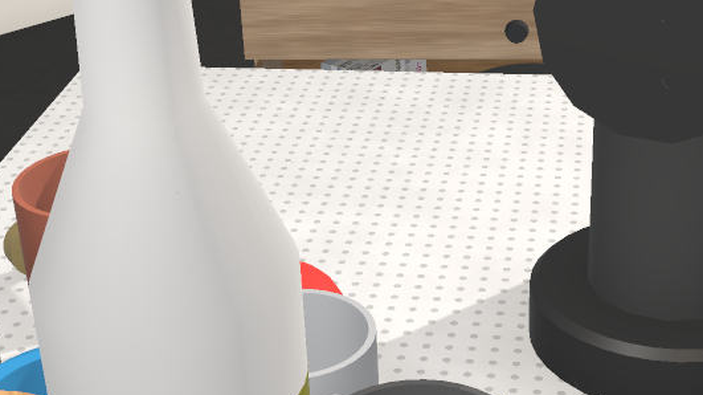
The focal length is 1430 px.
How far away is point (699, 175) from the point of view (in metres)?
0.613

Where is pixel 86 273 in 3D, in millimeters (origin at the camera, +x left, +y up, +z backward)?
(69, -20, -374)

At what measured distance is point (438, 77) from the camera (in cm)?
100.1

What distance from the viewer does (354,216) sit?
824 millimetres

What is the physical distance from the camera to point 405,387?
1.634 ft

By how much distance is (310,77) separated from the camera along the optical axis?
3.321 feet

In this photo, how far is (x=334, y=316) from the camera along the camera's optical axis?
59.3 centimetres

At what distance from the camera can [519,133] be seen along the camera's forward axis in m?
0.914

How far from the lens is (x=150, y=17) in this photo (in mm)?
356

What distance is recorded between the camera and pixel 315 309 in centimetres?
59.6
